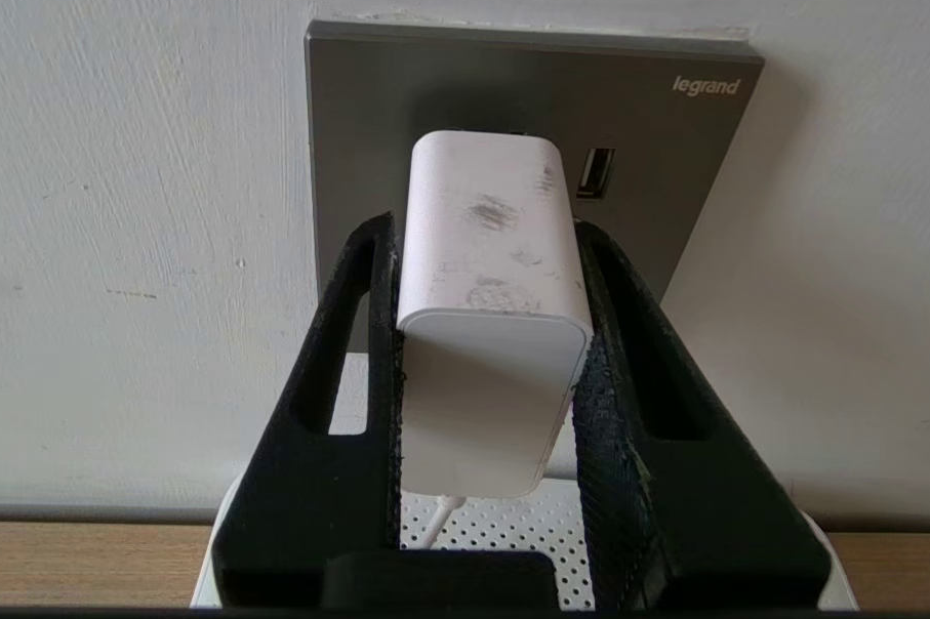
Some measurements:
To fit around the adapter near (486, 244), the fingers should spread 28 millimeters.
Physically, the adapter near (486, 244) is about 73 millimeters in length.
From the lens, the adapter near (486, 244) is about 107 millimeters away.
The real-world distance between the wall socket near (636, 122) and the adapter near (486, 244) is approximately 51 millimeters.
